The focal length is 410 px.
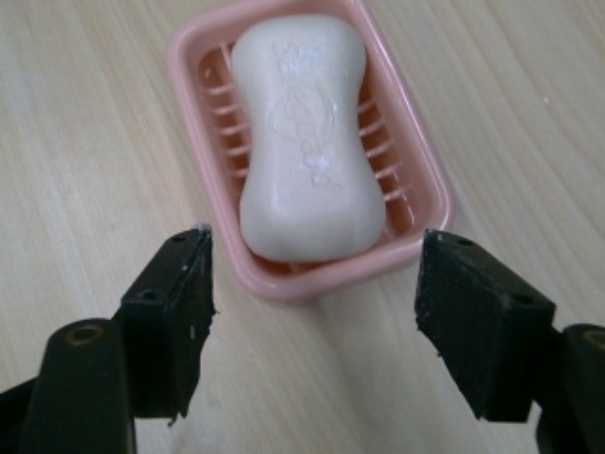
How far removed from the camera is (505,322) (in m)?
0.070

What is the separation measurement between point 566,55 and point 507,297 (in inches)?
7.19

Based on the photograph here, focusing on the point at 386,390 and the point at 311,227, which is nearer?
the point at 311,227

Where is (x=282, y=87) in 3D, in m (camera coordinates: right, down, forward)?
(-0.007, -0.048, 0.141)

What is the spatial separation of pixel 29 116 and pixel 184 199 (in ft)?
0.293

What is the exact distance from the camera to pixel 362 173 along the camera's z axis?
5.45 inches

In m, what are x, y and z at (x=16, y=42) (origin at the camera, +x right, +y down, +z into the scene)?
(-0.145, -0.094, 0.197)

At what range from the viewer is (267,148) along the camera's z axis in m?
0.139

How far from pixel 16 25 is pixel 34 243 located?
0.115 m

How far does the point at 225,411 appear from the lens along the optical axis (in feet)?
0.548

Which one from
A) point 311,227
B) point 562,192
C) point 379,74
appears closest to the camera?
point 311,227

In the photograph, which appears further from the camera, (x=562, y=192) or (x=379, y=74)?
(x=562, y=192)

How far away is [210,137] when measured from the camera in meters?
0.155

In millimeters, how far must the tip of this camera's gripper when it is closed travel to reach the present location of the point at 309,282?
35

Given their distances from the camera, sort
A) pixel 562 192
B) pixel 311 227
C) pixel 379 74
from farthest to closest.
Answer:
pixel 562 192 > pixel 379 74 > pixel 311 227

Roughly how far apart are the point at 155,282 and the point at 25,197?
152mm

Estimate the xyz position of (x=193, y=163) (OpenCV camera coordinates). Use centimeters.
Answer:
(-5.0, -2.9, 18.7)

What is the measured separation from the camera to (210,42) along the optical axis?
16.5 centimetres

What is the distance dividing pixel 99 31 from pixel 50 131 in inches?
2.25

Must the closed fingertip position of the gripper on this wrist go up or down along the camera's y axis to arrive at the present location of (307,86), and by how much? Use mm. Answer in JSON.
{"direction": "up", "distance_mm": 54}

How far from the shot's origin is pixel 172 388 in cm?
6.9

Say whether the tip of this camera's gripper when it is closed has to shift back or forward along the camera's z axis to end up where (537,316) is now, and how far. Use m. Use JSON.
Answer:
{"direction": "back", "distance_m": 0.044}

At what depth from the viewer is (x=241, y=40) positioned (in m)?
0.152

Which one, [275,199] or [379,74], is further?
[379,74]

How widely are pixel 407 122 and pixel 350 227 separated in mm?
52

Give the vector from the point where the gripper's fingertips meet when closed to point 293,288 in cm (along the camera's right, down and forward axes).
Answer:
(-0.4, 1.5, 3.2)

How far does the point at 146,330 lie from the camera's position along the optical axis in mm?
67
